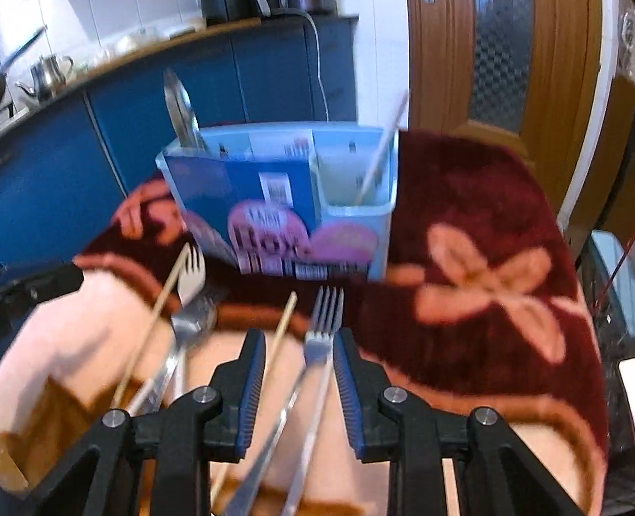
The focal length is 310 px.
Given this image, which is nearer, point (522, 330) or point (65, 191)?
point (522, 330)

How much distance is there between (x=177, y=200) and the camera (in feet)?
0.800

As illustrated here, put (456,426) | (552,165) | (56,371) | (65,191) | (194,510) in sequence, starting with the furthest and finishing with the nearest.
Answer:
1. (552,165)
2. (65,191)
3. (56,371)
4. (456,426)
5. (194,510)

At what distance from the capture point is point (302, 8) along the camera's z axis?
1.013m

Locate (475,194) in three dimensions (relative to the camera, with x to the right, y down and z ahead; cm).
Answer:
(19.1, -7.5, 33.0)

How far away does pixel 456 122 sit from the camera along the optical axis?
124.0cm

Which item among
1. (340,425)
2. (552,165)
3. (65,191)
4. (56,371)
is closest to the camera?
(340,425)

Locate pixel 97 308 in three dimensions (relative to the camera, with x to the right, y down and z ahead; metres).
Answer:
(-0.223, 0.051, 0.251)

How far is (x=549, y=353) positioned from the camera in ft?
0.600

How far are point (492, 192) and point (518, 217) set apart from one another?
2.01 inches

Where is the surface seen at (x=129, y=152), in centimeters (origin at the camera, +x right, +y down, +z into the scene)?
(-47.1, -26.9, 63.8)

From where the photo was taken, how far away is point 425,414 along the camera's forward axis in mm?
72

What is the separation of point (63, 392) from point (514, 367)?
0.373 metres

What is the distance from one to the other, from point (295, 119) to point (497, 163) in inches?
36.89

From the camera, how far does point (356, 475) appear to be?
147 millimetres

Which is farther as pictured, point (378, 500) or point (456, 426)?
point (378, 500)

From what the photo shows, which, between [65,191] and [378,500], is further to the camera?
[65,191]

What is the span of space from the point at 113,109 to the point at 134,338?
626 mm

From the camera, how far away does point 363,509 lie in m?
0.131

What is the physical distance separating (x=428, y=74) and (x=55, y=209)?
1480 millimetres

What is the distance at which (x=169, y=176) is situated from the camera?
22.9 centimetres

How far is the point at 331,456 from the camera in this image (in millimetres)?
158
